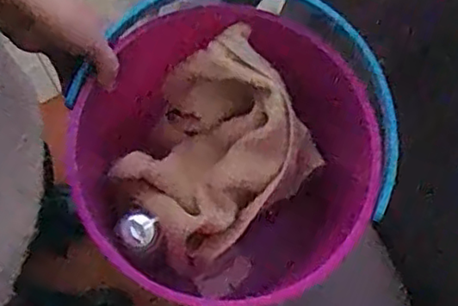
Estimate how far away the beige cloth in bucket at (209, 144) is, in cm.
61.9
